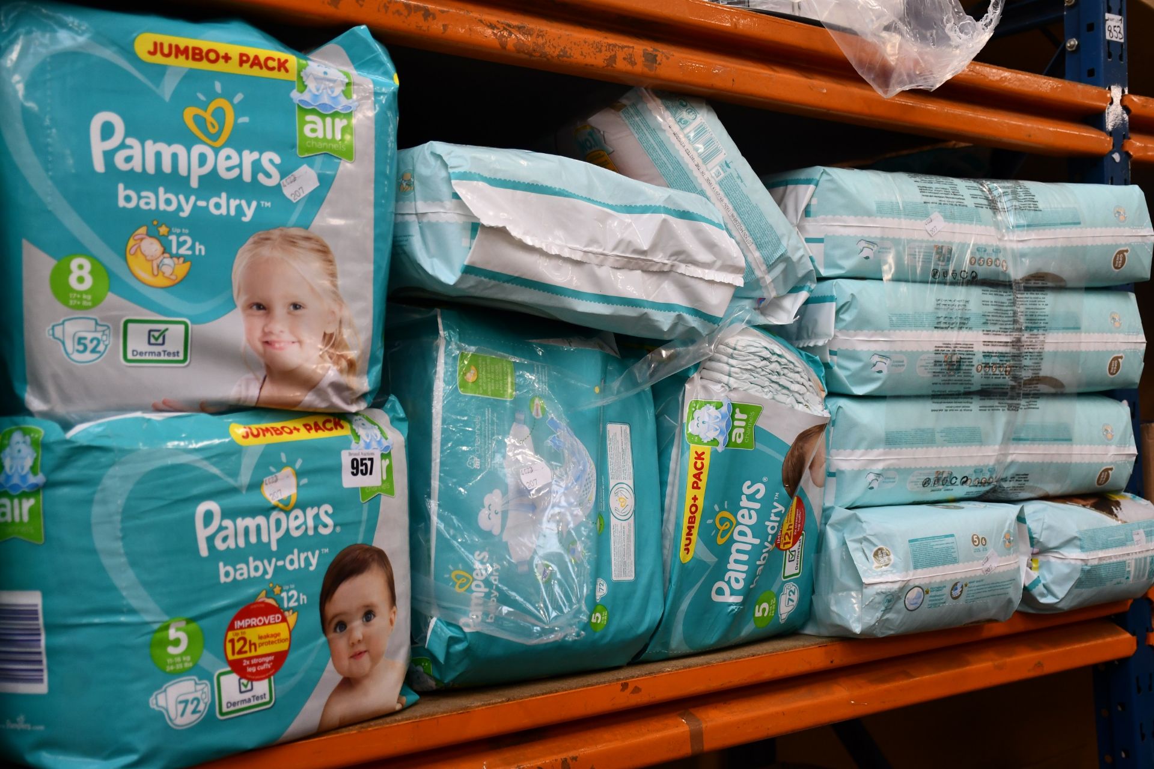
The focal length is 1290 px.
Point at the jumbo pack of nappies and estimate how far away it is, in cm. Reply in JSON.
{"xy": [523, 497], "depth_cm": 133.9}
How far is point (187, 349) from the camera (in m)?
1.150
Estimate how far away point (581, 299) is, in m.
1.343
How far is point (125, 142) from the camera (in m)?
1.122
